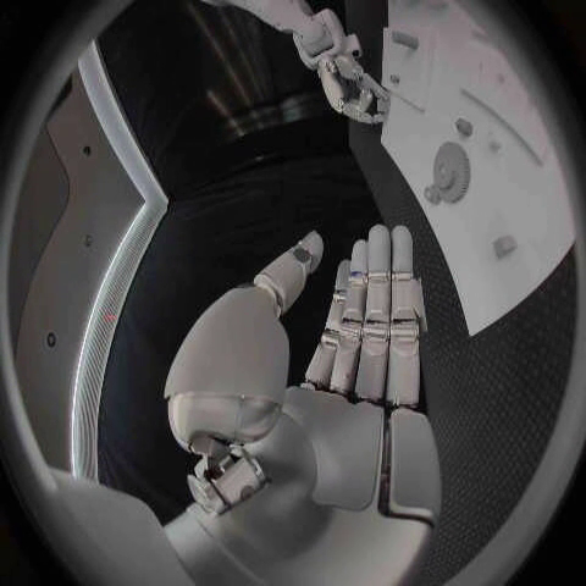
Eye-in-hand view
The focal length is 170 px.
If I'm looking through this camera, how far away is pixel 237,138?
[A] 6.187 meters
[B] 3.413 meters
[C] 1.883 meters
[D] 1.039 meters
D

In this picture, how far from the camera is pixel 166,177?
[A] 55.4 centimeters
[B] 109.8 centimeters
B

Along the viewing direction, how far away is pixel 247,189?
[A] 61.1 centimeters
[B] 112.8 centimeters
B

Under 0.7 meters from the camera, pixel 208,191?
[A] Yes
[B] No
B

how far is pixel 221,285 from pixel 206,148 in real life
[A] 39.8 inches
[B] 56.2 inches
A

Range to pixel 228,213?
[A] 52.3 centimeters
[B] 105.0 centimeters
B

